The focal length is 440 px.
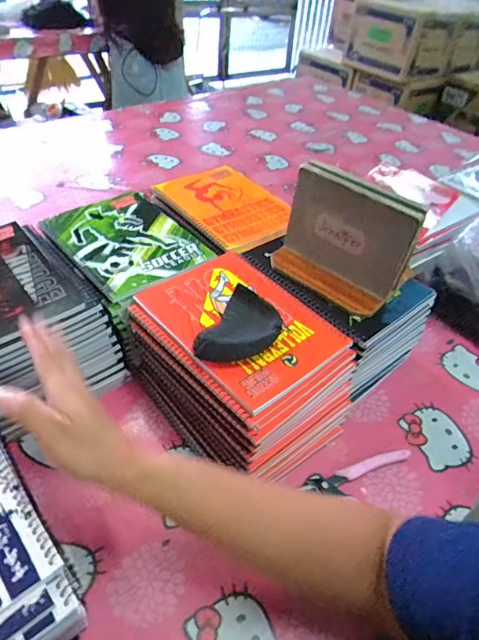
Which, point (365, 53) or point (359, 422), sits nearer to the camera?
point (359, 422)

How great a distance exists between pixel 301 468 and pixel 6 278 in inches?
15.30

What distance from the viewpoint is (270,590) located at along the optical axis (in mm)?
391

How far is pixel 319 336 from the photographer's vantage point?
0.471 metres

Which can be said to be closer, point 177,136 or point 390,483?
point 390,483

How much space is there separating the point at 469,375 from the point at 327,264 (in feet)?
0.847

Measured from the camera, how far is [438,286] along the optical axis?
2.335 ft

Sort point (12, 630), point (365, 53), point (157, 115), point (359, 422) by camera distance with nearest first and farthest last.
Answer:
point (12, 630) < point (359, 422) < point (157, 115) < point (365, 53)

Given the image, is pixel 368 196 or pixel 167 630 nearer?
pixel 167 630

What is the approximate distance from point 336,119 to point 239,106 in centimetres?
29.5

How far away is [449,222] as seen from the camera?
80.4 cm

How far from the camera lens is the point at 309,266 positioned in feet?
1.786

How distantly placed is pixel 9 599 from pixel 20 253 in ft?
1.230

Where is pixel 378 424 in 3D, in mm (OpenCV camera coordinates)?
(168, 126, 535)

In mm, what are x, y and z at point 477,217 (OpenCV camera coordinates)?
(347, -150, 643)

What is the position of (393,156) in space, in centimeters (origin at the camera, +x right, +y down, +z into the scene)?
(38.9, -41.5, 111.6)

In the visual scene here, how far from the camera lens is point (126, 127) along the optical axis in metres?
1.137

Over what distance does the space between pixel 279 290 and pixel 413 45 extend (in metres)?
2.149

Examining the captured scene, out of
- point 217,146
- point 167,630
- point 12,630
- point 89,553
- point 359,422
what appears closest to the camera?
point 12,630

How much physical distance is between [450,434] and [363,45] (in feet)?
7.879

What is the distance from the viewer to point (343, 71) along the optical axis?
8.128 feet

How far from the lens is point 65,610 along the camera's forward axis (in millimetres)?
289

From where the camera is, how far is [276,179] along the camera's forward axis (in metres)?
0.973
